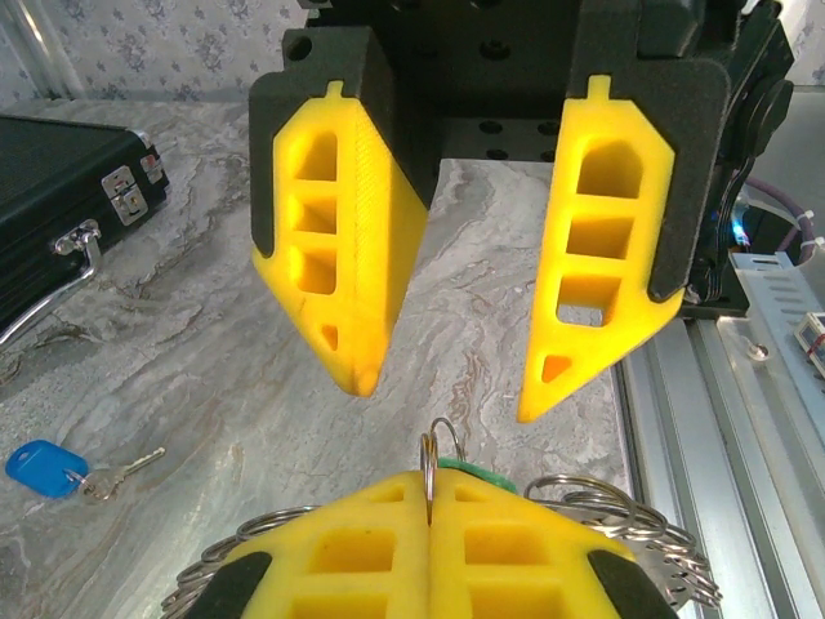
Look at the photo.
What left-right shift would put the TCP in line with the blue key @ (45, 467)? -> 19.3 cm to the left
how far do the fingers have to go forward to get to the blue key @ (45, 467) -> 12.5 cm
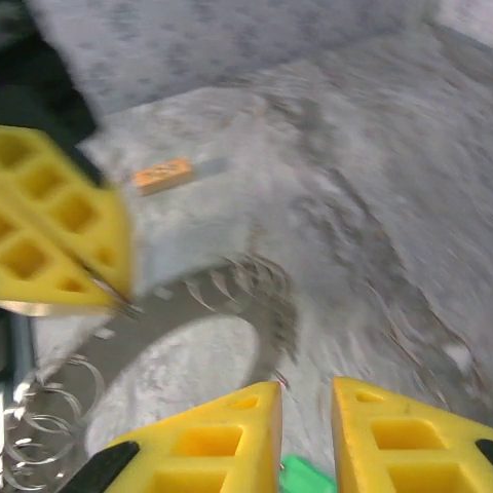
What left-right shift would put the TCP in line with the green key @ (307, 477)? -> 0.3 cm to the right
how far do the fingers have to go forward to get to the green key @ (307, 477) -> 9.8 cm
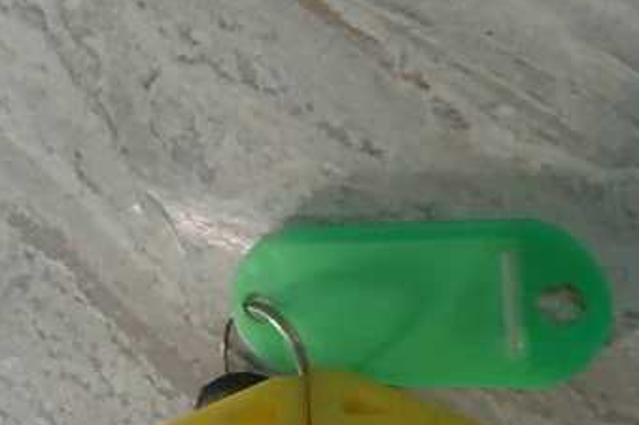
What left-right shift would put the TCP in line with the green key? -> 1.4 cm to the right
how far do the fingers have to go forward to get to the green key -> 0.6 cm
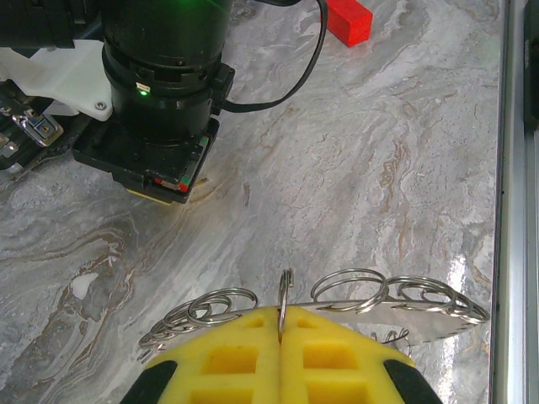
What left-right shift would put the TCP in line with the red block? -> 7.4 cm to the right
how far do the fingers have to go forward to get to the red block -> 33.2 cm
